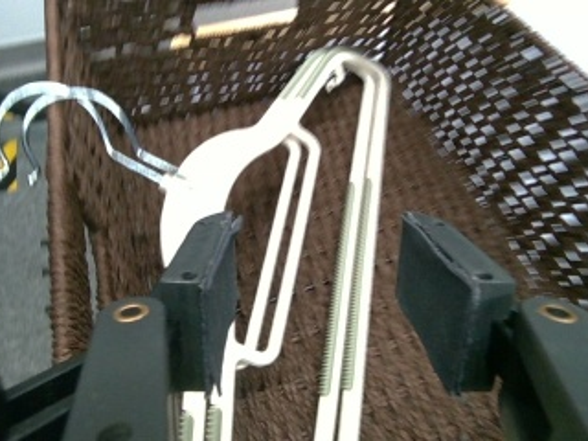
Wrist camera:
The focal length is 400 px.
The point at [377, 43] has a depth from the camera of 0.357 m.
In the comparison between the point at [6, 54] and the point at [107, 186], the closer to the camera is the point at [107, 186].
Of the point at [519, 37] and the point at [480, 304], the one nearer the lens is the point at [480, 304].
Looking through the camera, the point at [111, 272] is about 0.199 m away.
